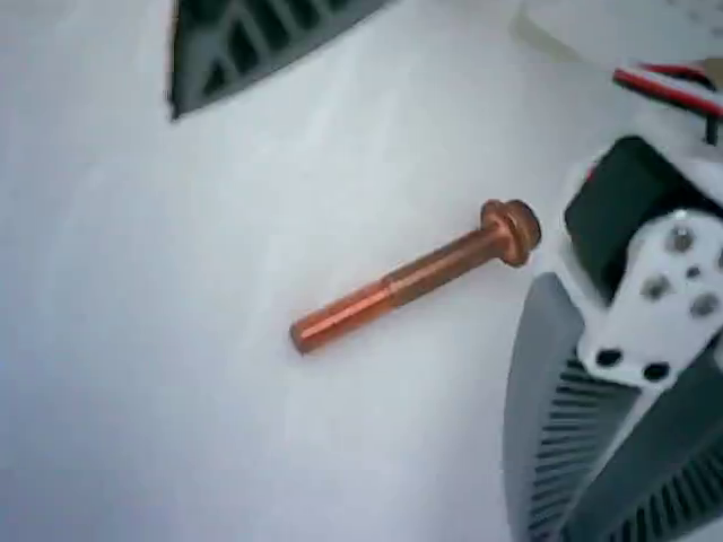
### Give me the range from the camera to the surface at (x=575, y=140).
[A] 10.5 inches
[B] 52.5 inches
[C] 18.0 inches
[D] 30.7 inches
[A] 10.5 inches

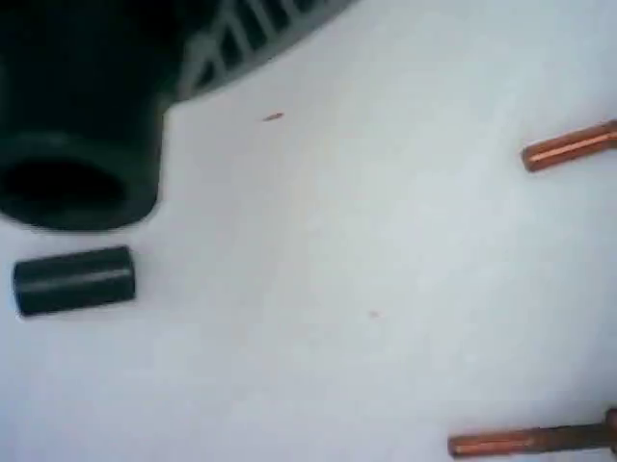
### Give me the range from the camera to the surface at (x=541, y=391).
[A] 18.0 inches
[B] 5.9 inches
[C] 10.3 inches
[C] 10.3 inches

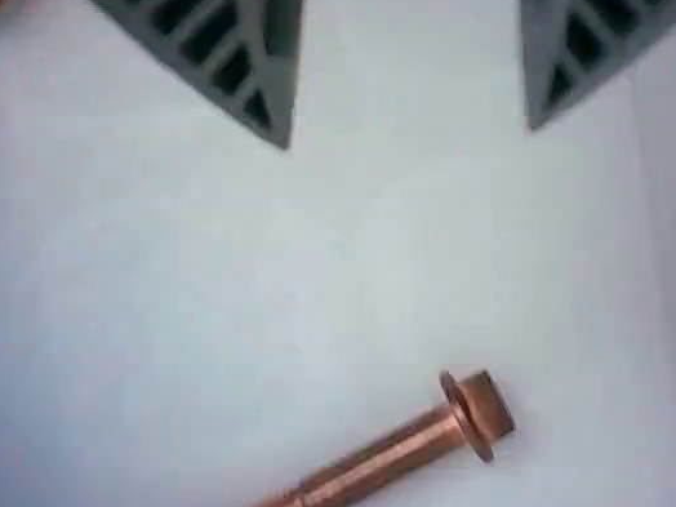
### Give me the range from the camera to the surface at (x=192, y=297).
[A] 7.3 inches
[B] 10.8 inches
[B] 10.8 inches

